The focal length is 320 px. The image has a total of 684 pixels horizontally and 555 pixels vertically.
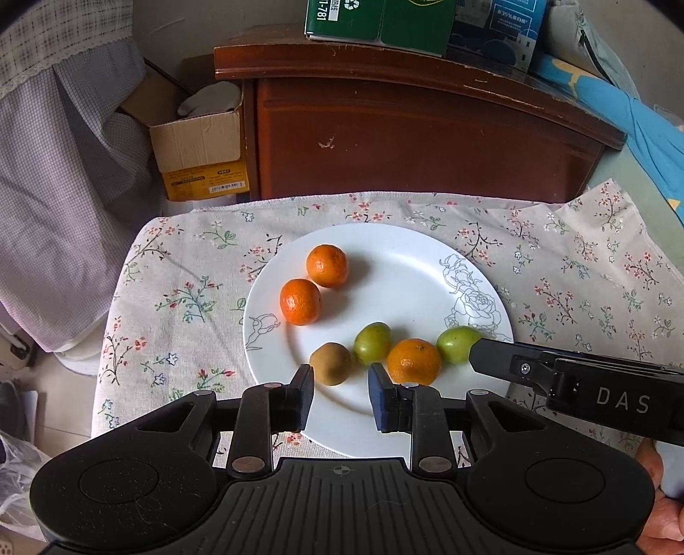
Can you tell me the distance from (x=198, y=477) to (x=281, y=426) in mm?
56

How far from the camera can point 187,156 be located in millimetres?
364

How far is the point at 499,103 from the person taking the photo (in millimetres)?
237

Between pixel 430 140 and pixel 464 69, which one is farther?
pixel 430 140

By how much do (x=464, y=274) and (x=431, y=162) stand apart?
12.9cm

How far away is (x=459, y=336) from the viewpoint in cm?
20.8

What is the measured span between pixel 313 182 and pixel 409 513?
30.7 centimetres

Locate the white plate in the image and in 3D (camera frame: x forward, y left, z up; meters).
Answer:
[428,273], at (0.276, -0.075, 0.019)

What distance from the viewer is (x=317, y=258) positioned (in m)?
0.239

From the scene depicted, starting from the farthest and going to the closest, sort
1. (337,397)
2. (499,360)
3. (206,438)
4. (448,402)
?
(337,397) > (499,360) > (448,402) > (206,438)

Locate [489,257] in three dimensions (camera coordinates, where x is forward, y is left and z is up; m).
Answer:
(0.306, -0.151, 0.039)

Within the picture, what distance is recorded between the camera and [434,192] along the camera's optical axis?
1.119ft

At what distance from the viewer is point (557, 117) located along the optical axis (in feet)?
0.813

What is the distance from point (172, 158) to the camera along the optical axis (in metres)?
0.359

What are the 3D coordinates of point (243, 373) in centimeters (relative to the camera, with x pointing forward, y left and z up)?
(20.9, 6.9, -5.4)

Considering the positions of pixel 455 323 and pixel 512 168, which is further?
pixel 512 168

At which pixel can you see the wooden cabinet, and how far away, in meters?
[406, 141], 0.283 meters

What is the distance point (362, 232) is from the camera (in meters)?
0.289

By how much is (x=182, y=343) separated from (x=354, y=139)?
0.232 meters
